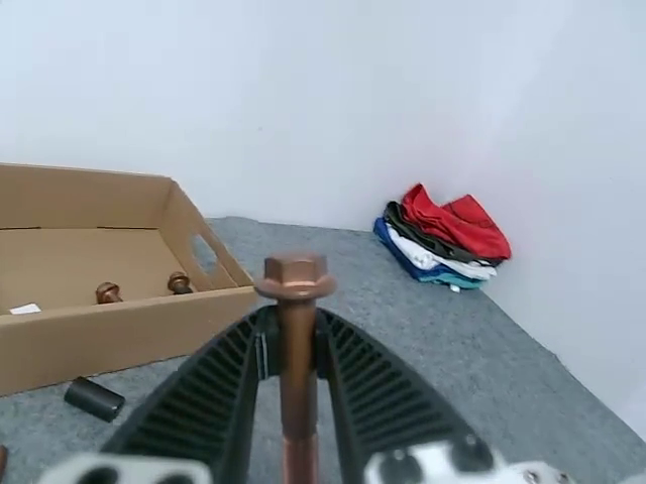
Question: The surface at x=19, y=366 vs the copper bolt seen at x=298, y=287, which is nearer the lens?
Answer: I'd say the copper bolt seen at x=298, y=287.

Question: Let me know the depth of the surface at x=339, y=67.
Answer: Approximately 57.4 cm.

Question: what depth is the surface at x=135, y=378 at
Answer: 34.4 cm from the camera.

